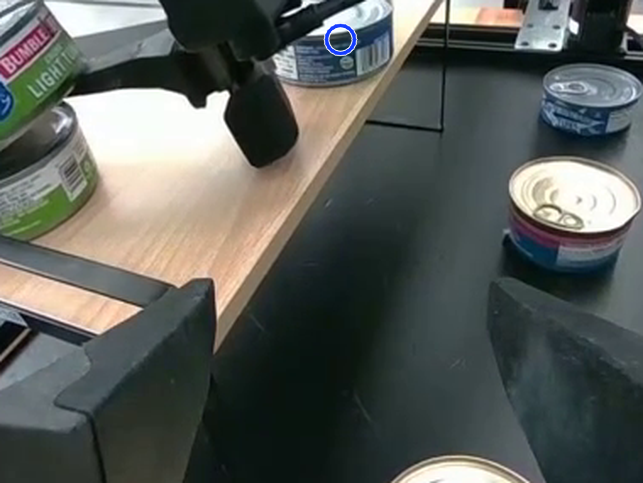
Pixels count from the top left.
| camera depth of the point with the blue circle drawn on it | 0.31 m. |
